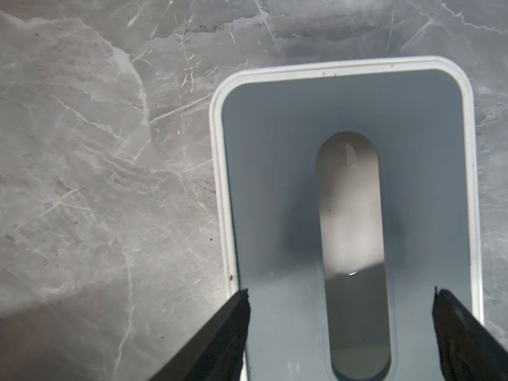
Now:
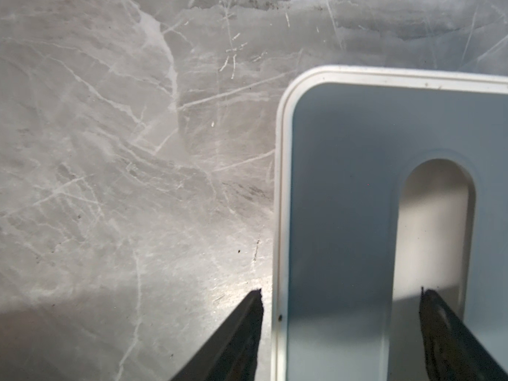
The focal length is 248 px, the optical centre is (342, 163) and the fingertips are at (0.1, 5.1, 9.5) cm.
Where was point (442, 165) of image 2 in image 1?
[350, 136]
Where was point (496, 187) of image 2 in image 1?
[396, 149]
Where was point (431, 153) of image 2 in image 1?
[337, 128]
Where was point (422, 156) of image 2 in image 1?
[329, 132]
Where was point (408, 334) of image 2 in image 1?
[341, 301]
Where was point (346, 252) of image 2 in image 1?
[277, 221]
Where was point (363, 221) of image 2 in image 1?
[287, 192]
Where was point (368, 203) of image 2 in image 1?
[289, 177]
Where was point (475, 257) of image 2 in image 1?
[390, 214]
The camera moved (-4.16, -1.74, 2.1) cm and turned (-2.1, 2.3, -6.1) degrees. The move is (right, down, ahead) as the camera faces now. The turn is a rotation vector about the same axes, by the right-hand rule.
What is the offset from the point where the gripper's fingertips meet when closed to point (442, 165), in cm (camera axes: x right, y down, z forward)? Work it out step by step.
In image 1: (350, 136)
Lens distortion: small
Without the rotation = (350, 136) rotated by (2.1, -2.3, 6.1) degrees = (343, 127)
Parallax in x = 343 - 442 = -99 px
Pixels from centre = 343 - 342 = 1 px
Depth = (focal length * move right - pixels from centre * move ahead) / parallax = (248 * (-4.16) - 1 * 2.1) / (-99) = (-1031.68 - 2.1) / (-99) = -1033.78 / (-99) = 10.4 cm
Right of the camera = (x - centre x) * depth / focal length = (442 - 342) * 10.4 / 248 = 4.2 cm
Down from the camera = (y - centre y) * depth / focal length = (165 - 163) * 10.4 / 248 = 0.1 cm
Offset = (right, down, depth) - fingertips = (4.2, 0.1, 10.4) - (0.1, 5.1, 9.5) = (4.1, -5.0, 0.9) cm
Between the fingers? no
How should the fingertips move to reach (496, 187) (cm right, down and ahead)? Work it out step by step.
In image 1: (396, 149)
Lens distortion: small
Without the rotation = (396, 149) rotated by (2.1, -2.3, 6.1) degrees = (387, 145)
Parallax in x = 387 - 496 = -109 px
Pixels from centre = 387 - 342 = 45 px
Depth = (focal length * move right - pixels from centre * move ahead) / parallax = (248 * (-4.16) - 45 * 2.1) / (-109) = (-1031.68 - 94.5) / (-109) = -1126.18 / (-109) = 10.3 cm
Right of the camera = (x - centre x) * depth / focal length = (496 - 342) * 10.3 / 248 = 6.4 cm
Down from the camera = (y - centre y) * depth / focal length = (187 - 163) * 10.3 / 248 = 1.0 cm
Offset = (right, down, depth) - fingertips = (6.4, 1.0, 10.3) - (0.1, 5.1, 9.5) = (6.3, -4.1, 0.8) cm
Between the fingers? no
